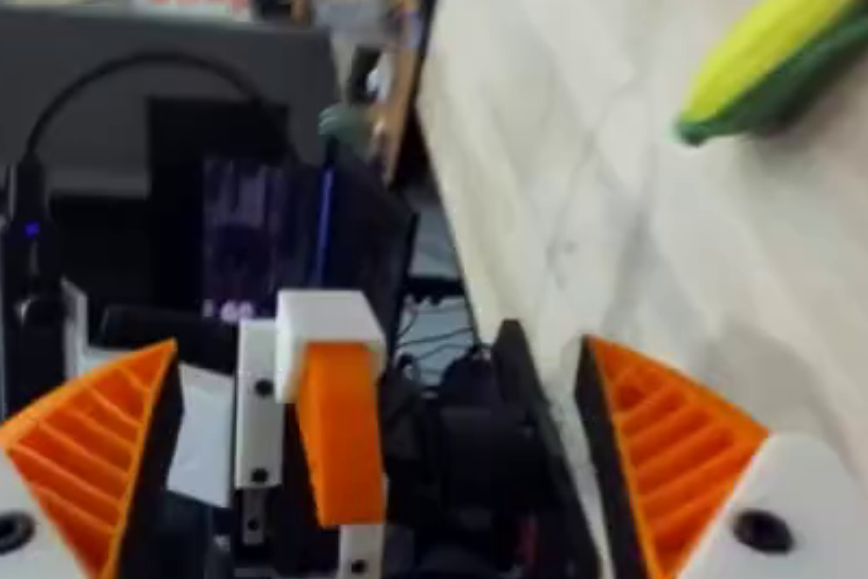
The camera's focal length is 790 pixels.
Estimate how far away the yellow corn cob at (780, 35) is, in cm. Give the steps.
Actual size ~ 3.7 cm
Edges: (754, 5), (824, 85)
Size in pixels = sqrt((824 - 754)**2 + (85 - 5)**2) = 106 px
Distance = focal length * actual size / size in pixels = 790 * 3.7 / 106 = 27.6 cm
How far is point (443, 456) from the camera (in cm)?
46.0
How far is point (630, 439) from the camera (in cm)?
14.5
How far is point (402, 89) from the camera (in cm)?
145.9
